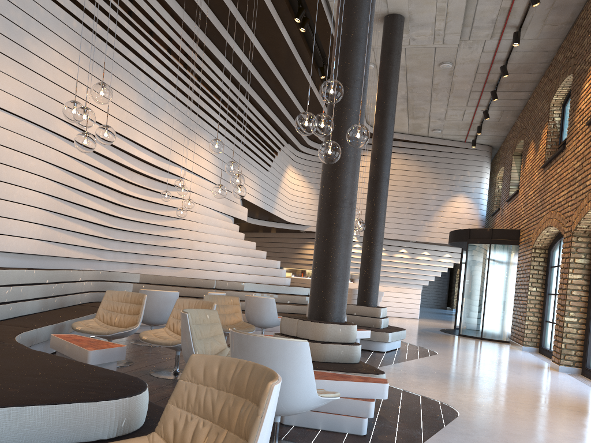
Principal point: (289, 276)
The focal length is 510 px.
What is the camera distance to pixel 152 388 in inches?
179

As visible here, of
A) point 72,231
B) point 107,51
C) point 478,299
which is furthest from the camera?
point 478,299

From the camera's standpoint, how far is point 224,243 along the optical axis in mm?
10410

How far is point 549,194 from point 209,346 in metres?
8.22

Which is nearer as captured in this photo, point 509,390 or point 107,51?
point 509,390

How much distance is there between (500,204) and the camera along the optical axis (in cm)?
1594

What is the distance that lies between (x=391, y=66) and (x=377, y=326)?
4.67m

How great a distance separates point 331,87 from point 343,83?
5.05ft

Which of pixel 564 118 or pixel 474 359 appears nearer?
pixel 474 359

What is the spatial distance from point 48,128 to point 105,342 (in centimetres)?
284

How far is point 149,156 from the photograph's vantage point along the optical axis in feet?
26.4

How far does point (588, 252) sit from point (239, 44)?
7380mm

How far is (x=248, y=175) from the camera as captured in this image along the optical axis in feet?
40.8

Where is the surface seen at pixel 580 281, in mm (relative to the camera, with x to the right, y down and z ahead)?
(4608, 74, 8065)

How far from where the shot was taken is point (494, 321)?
12478 millimetres

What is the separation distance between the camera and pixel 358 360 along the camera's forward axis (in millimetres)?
4776

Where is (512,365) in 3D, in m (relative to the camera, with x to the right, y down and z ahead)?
(3.64, 1.46, 8.29)

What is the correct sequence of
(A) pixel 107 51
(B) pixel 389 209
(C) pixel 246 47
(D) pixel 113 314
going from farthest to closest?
(B) pixel 389 209, (C) pixel 246 47, (A) pixel 107 51, (D) pixel 113 314

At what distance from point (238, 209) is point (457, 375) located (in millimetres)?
6890

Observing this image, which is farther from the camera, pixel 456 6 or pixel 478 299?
pixel 478 299

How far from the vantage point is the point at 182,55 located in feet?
28.9

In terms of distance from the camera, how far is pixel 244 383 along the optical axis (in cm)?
193

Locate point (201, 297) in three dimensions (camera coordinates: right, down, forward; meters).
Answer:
(-1.66, 0.40, 9.62)
